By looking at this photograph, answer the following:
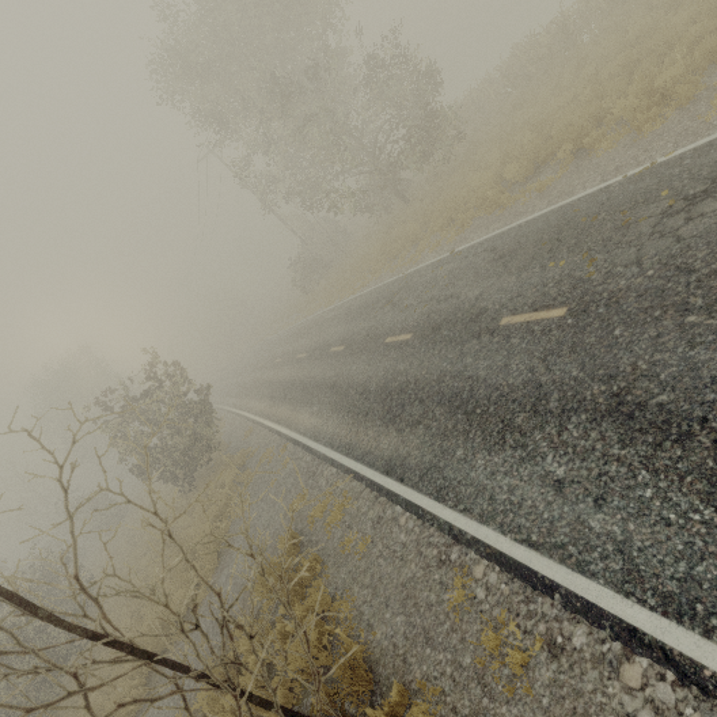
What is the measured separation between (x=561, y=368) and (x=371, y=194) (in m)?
24.0

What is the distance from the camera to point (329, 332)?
64.9 feet

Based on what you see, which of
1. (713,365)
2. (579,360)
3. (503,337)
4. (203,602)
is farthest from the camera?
(203,602)

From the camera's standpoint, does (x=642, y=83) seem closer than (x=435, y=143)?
Yes

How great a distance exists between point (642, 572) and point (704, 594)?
0.48 m

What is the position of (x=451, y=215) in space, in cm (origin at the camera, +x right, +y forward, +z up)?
(355, 1651, 542)

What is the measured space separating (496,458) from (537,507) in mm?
1090

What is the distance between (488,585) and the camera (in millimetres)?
4997

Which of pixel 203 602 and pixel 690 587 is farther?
pixel 203 602

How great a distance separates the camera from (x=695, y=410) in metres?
4.13

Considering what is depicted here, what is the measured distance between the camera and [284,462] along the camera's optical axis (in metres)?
13.6

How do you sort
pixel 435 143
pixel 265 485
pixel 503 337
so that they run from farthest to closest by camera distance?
pixel 435 143 > pixel 265 485 > pixel 503 337

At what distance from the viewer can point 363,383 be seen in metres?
12.0

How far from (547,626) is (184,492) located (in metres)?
20.2

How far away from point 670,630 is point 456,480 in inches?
129

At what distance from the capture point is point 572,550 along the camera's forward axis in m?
4.30

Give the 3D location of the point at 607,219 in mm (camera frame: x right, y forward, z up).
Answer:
(4439, 7633, 2465)

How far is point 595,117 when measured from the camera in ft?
37.8

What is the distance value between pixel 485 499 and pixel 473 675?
1.98 m

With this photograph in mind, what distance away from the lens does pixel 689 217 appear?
5953mm

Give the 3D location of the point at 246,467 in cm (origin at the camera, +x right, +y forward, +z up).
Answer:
(-436, 1709, -431)

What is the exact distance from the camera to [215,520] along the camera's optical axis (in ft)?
52.3

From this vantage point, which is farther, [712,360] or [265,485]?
[265,485]
